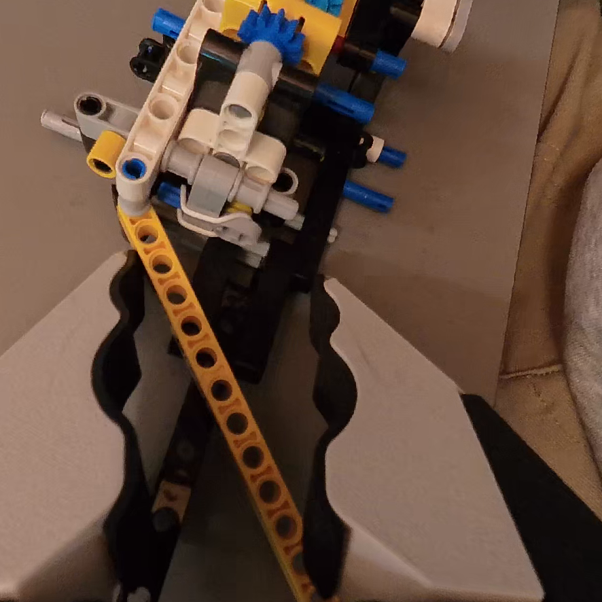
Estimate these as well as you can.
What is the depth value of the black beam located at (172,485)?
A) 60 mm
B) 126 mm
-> B) 126 mm
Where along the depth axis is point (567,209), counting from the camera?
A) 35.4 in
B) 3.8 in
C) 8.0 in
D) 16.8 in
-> C) 8.0 in
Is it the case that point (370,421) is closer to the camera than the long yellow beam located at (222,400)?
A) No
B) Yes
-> B) Yes
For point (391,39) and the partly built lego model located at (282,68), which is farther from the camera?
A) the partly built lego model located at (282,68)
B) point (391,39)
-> B) point (391,39)
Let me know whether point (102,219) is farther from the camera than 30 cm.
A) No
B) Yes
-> A) No
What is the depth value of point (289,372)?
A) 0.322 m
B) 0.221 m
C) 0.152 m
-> C) 0.152 m
